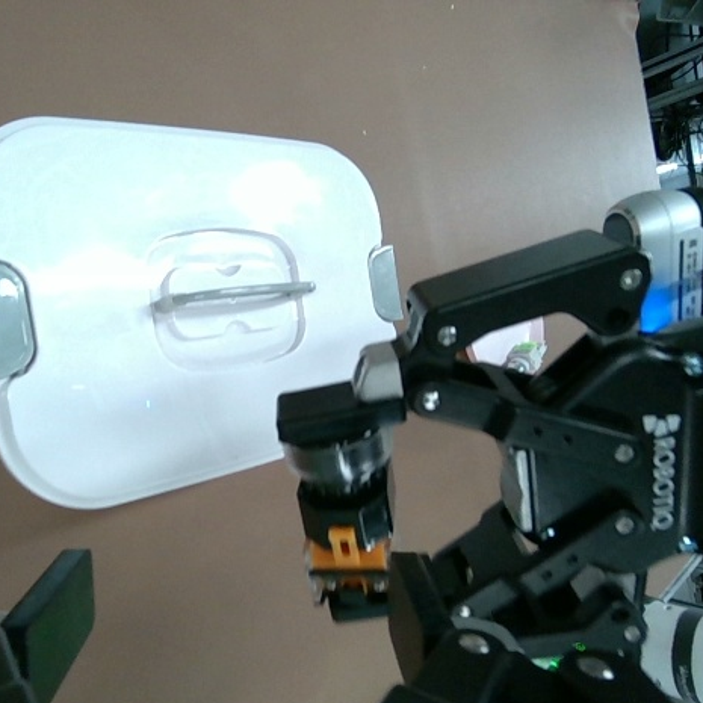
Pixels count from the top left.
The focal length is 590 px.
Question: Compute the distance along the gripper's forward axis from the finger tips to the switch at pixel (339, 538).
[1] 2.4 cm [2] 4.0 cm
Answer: 1

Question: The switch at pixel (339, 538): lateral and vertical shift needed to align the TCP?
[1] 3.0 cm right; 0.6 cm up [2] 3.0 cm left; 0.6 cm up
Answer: 1

